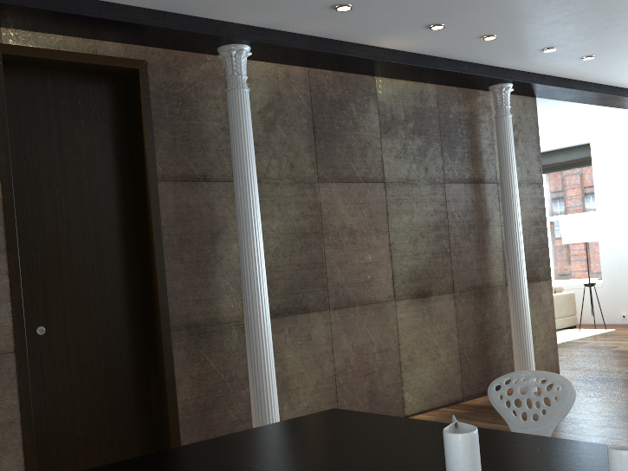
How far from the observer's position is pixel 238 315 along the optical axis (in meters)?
5.49

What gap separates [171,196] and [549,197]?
9.58 m

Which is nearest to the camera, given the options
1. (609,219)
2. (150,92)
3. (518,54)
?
(150,92)

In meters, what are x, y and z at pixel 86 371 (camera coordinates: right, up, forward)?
(-1.47, -0.88, 5.02)

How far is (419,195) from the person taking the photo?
674 cm

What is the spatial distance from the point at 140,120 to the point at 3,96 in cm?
88

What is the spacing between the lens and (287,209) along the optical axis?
5833 mm

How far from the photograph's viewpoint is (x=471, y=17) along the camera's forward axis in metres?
5.41

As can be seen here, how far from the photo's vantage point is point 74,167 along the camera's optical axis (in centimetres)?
510

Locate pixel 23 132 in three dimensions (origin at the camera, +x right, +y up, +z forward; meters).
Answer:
(-1.80, 0.64, 4.92)

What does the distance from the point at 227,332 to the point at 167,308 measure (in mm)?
494

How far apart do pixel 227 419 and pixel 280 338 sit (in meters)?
0.71

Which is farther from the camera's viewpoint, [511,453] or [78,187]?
[78,187]

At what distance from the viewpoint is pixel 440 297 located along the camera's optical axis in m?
6.80

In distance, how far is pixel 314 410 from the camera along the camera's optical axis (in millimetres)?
5832

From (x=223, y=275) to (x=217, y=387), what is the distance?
30.6 inches

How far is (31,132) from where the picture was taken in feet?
16.2

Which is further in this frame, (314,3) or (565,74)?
(565,74)

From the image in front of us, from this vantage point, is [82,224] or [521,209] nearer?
[82,224]

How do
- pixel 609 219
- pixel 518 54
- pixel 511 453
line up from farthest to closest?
pixel 609 219
pixel 518 54
pixel 511 453

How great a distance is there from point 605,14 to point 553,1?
63cm

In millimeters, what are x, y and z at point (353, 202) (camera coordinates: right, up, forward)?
(326, 270, 6256)

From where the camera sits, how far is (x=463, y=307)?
22.9 feet
